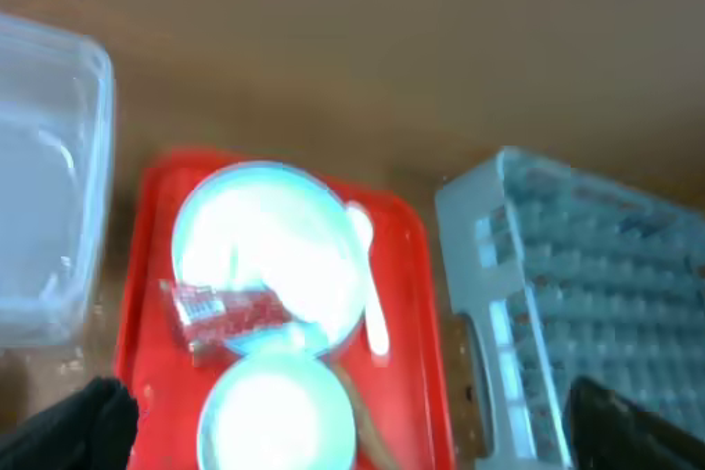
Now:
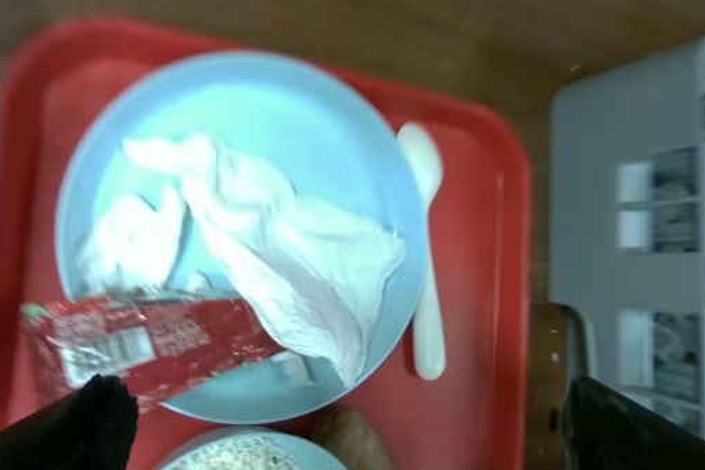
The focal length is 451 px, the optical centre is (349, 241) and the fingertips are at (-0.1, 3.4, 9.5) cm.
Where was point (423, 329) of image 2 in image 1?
[372, 323]
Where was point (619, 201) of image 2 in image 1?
[477, 241]
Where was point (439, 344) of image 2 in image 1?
[384, 333]
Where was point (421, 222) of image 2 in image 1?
[364, 256]
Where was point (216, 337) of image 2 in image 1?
[257, 307]
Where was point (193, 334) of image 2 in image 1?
[245, 304]
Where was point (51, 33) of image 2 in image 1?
[163, 156]
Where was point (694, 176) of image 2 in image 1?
[506, 220]
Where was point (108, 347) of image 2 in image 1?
[202, 305]
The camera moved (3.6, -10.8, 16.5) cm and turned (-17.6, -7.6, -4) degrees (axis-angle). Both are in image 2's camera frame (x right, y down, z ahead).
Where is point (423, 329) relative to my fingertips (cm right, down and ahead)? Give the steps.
Same point in image 1: (372, 323)
Lens distortion: small
With the camera's turn undone = (372, 323) rotated by (17.6, 7.6, 4) degrees = (432, 187)
Disparity in y = 187 - 329 = -142 px
Pixels from centre = 187 - 241 = -54 px
Depth = (focal length · move down - pixels from centre · move ahead) / disparity = (451 · (-10.8) - (-54) · 16.5) / (-142) = (-4870.8 - (-891)) / (-142) = -3979.8 / (-142) = 28.0 cm
Right of the camera = (x - centre x) · depth / focal length = (423 - 349) · 28.0 / 451 = 4.6 cm
Down from the camera = (y - centre y) · depth / focal length = (329 - 241) · 28.0 / 451 = 5.5 cm
Offset = (right, down, depth) - fingertips = (4.6, 5.5, 28.0) - (-0.1, 3.4, 9.5) = (4.7, 2.1, 18.5) cm
Is that point where the fingertips would close? no
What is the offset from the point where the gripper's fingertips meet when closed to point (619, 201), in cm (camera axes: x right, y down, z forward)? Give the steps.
Same point in image 1: (477, 241)
Lens distortion: small
With the camera's turn undone = (477, 241) rotated by (17.6, 7.6, 4) degrees = (558, 107)
Disparity in y = 107 - 201 = -94 px
Pixels from centre = 107 - 241 = -134 px
Depth = (focal length · move down - pixels from centre · move ahead) / disparity = (451 · (-10.8) - (-134) · 16.5) / (-94) = (-4870.8 - (-2211)) / (-94) = -2659.8 / (-94) = 28.3 cm
Right of the camera ≈ 17.1 cm
Down from the camera ≈ -2.5 cm
Offset = (right, down, depth) - fingertips = (17.1, -2.5, 28.3) - (-0.1, 3.4, 9.5) = (17.2, -5.9, 18.8) cm
Is that point where the fingertips would close? no
